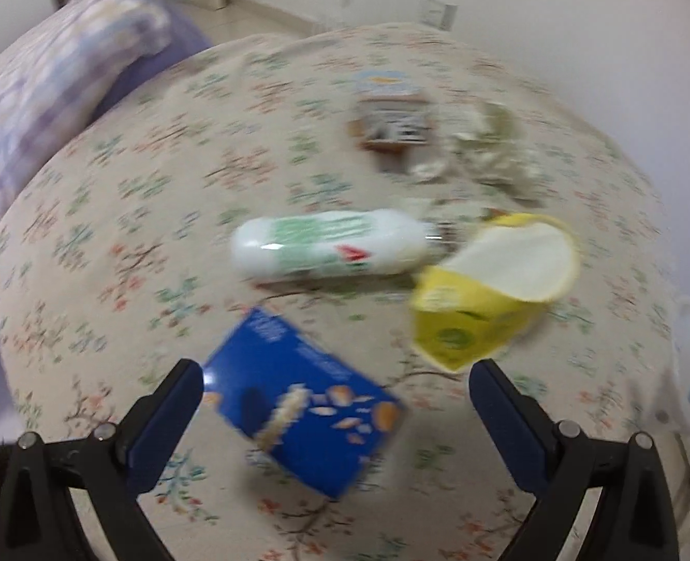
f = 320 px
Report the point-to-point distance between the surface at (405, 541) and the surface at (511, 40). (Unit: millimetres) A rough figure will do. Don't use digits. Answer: Eight hundred thirty-four millimetres.
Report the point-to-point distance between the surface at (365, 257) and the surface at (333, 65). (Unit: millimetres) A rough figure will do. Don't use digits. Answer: Two hundred eighty-nine millimetres.
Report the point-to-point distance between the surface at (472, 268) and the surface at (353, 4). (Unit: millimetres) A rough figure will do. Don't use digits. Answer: One thousand ninety-one millimetres.
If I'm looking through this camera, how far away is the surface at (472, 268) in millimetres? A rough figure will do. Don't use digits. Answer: One hundred forty-six millimetres.
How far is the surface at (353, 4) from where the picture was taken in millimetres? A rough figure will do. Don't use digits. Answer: Seven hundred fifty-six millimetres.
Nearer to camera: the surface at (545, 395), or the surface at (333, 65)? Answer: The surface at (545, 395).
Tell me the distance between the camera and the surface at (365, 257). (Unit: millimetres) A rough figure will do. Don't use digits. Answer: One hundred sixty-four millimetres.
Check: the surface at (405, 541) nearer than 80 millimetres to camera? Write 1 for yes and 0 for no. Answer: 0
